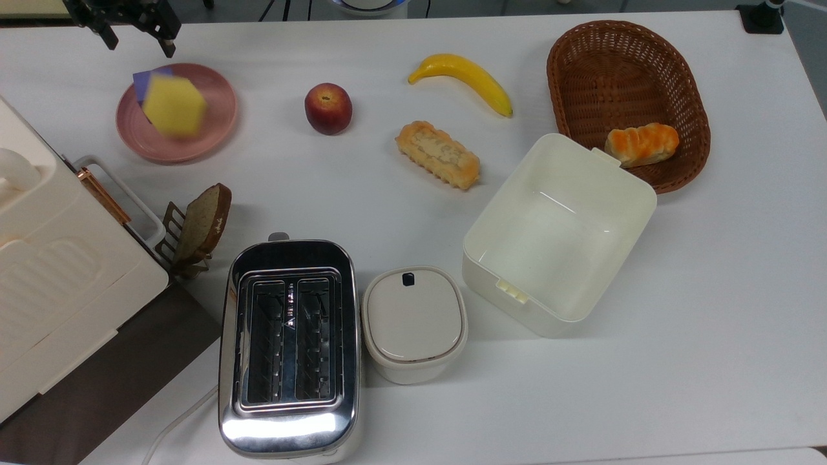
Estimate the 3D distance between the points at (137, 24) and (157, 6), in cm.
4.9
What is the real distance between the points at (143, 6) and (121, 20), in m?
0.049
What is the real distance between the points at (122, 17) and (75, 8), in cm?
7.5
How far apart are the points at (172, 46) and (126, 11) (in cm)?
7.9
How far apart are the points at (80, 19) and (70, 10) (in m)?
0.016
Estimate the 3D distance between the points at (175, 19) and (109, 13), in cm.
8.5
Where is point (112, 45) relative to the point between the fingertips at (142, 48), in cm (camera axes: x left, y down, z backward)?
4.3, -0.3, 0.5
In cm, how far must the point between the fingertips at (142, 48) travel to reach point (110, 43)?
4.5
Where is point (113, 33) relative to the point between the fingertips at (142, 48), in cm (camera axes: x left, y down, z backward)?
4.0, -2.0, 0.7
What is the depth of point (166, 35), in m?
0.827
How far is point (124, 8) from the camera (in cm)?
78.3
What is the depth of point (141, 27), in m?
0.804
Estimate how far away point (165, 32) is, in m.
0.813
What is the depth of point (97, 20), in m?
0.806
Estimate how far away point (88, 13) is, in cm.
83.1
